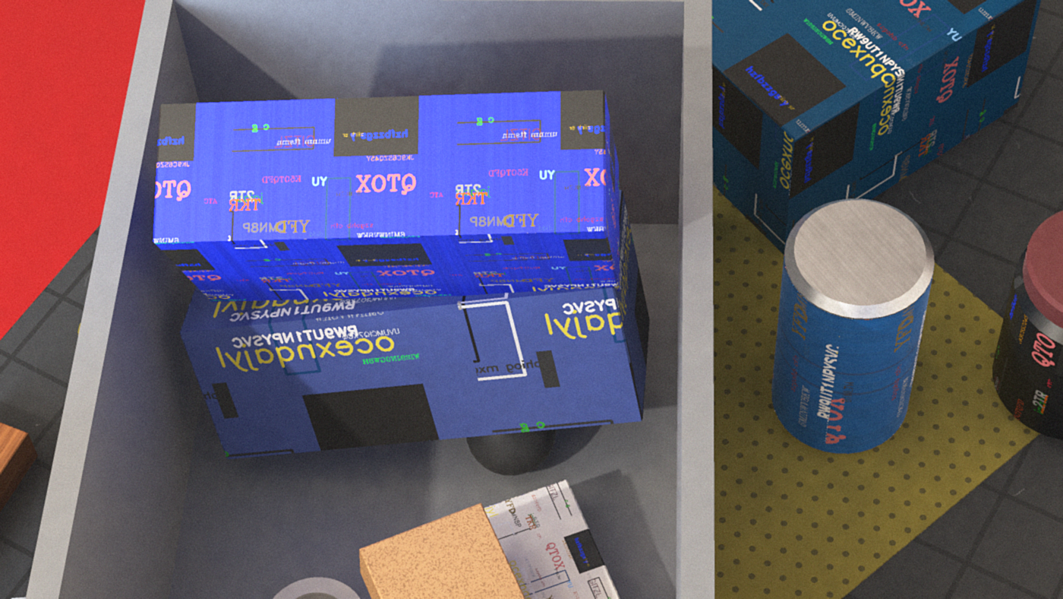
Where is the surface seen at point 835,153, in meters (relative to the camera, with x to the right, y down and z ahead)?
(0.150, -0.072, 1.063)

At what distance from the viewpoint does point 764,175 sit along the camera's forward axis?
1075 millimetres

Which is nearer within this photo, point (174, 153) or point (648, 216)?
point (174, 153)

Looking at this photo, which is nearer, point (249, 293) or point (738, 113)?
point (249, 293)

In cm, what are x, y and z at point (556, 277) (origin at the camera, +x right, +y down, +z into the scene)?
(1.0, -0.9, 91.7)

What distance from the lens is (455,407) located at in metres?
0.980

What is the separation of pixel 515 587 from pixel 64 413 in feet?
0.668

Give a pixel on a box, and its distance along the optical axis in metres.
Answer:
(420, 364), 0.965 metres

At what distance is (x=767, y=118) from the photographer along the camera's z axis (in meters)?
1.040

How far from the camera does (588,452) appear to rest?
1.037m

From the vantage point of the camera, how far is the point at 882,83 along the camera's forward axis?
1.046 meters

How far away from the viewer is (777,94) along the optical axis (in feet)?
3.426

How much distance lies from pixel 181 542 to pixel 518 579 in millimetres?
168

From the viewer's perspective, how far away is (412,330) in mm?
954

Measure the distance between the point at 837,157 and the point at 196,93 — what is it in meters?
0.317

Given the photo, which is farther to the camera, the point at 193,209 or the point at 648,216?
the point at 648,216

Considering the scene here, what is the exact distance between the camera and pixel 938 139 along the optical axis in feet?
3.684

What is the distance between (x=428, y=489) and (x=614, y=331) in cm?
14.3
